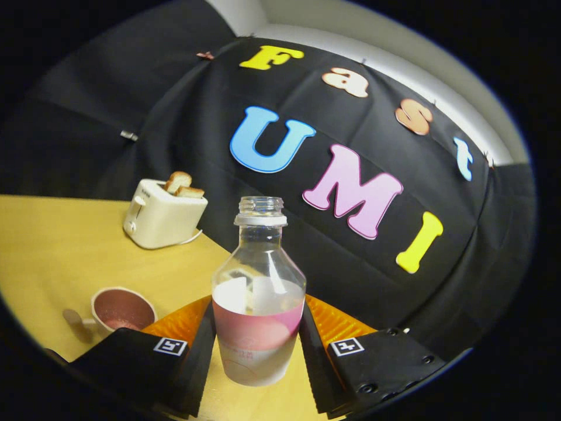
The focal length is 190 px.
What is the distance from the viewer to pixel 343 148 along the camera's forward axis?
68.9 cm

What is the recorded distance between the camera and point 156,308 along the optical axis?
0.785 feet

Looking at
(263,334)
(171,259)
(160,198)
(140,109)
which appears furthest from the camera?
(140,109)

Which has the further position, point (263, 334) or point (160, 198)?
point (160, 198)

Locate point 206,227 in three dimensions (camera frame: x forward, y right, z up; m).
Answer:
(0.752, -0.307, -0.081)

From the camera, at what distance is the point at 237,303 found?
9.3cm

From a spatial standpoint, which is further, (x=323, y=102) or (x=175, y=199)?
(x=323, y=102)

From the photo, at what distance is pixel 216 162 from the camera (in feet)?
2.48

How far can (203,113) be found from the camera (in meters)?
0.77

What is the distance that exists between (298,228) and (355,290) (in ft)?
1.25

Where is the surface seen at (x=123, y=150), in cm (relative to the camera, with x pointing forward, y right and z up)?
(71.3, -82.2, 38.5)

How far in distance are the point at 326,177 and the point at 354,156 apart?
153 mm

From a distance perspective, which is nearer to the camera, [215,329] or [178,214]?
[215,329]

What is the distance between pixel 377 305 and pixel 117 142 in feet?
5.04

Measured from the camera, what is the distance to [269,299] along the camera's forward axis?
95mm

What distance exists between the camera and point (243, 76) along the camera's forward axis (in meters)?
0.75

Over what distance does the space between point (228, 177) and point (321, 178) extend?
1.203 feet

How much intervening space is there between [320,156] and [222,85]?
2.263 feet

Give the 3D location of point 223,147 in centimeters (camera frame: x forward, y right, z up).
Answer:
(75.3, -23.7, 31.4)

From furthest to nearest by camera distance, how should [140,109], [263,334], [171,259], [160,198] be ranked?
[140,109] → [171,259] → [160,198] → [263,334]

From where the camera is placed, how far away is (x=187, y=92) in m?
0.79

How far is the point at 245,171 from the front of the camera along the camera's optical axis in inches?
29.05

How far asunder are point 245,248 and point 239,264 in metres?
0.01
